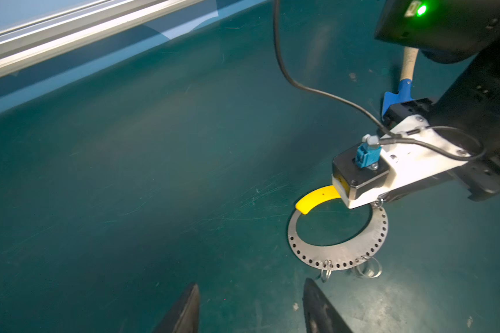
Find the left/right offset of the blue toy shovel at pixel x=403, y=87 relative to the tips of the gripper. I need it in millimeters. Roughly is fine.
271 millimeters right.

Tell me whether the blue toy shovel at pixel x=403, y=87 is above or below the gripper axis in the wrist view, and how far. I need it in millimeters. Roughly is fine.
67 millimeters up.

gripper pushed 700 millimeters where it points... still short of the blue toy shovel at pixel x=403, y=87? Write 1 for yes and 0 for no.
0

